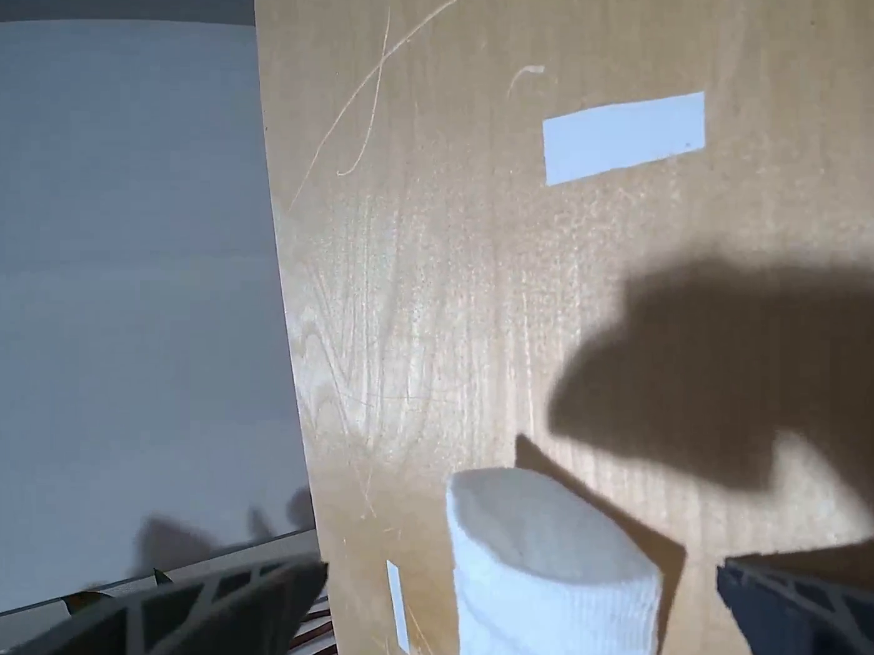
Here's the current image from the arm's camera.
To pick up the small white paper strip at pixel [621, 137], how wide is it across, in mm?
13 millimetres.
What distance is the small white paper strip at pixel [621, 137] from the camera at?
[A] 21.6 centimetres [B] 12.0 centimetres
[B] 12.0 centimetres
